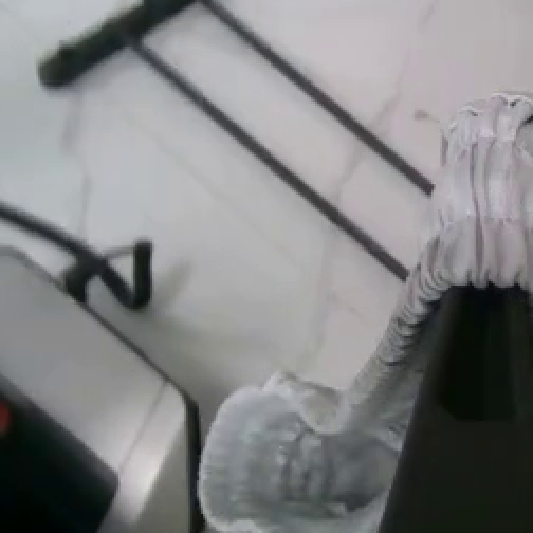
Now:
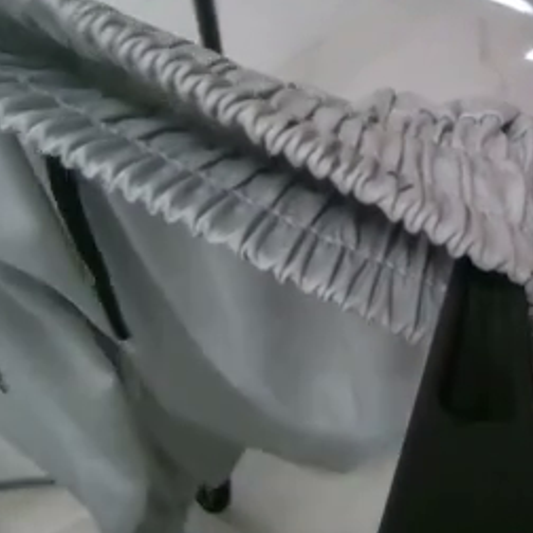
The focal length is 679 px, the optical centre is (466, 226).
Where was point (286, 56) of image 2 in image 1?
out of view
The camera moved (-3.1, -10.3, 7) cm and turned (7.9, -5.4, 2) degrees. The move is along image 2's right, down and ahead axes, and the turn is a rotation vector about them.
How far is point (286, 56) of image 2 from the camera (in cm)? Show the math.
Match in image 1: out of view, so can't triangulate
Depth by eye ~ 127.5 cm
